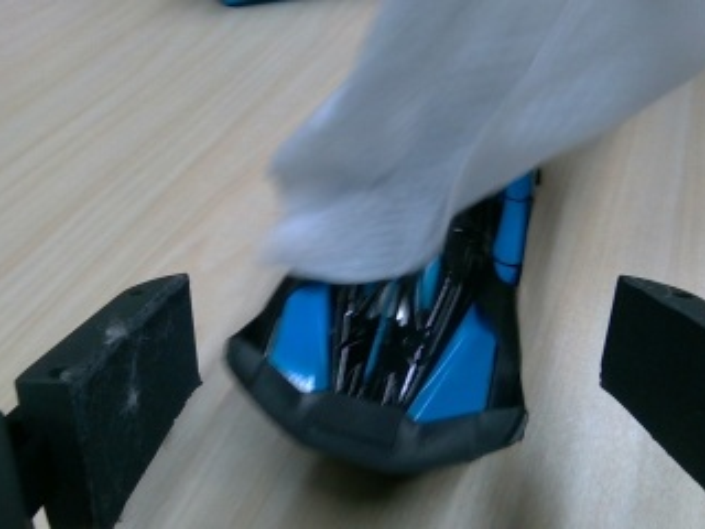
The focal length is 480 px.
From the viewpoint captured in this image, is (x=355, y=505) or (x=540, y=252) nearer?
(x=355, y=505)

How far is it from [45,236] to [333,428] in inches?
5.98

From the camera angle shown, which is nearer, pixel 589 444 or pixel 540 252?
pixel 589 444

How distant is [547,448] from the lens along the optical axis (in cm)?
12.5

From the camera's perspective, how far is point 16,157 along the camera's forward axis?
0.218 m

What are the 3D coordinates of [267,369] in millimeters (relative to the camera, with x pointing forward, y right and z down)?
(110, -19, 24)

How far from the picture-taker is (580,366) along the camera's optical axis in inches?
5.41

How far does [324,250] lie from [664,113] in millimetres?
170

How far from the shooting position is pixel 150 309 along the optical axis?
0.078 metres

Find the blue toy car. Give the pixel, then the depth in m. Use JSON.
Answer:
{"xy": [391, 358], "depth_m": 0.113}

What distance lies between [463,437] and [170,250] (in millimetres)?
127

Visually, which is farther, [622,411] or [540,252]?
[540,252]

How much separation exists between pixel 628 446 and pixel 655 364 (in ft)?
0.183

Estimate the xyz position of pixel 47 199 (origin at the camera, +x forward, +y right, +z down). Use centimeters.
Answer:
(20.0, -12.8, -2.7)

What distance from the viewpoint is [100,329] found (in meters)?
0.072

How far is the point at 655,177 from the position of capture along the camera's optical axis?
0.590ft

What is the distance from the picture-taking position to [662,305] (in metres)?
0.079

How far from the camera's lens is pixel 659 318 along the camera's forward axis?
80 mm
